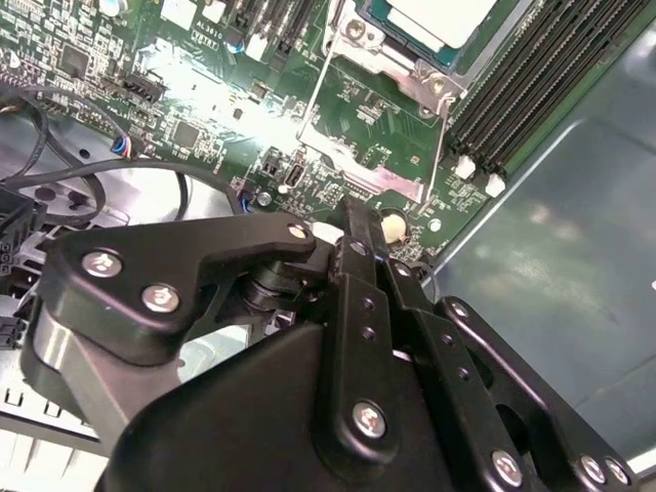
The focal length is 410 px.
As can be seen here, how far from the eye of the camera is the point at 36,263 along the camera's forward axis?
0.21 m

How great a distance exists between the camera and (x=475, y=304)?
0.21m

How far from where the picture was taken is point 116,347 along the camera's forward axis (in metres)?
0.07

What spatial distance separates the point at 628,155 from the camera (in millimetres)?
169

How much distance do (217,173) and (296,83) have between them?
6.7 centimetres

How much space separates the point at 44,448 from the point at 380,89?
1.472ft

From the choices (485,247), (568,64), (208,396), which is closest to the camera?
(208,396)

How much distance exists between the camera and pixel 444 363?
85 millimetres

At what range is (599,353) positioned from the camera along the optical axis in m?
0.14

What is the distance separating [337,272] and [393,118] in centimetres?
12.8

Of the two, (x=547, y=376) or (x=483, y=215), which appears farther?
(x=483, y=215)

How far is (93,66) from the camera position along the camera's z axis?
195 millimetres

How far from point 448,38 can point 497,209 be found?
0.10m

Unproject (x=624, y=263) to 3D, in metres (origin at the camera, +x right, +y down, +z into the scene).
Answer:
(0.112, 0.008, 0.150)

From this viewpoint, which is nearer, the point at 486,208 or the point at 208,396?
the point at 208,396

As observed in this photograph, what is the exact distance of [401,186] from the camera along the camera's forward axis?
232 mm

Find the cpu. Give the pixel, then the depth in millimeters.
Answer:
(440, 15), 176 millimeters

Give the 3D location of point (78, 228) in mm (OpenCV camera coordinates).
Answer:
(-150, -10, 243)
